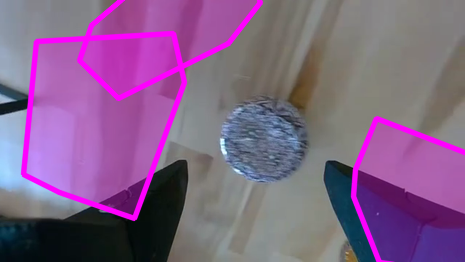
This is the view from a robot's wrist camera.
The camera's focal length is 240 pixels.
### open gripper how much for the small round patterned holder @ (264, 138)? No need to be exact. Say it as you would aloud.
Six centimetres.

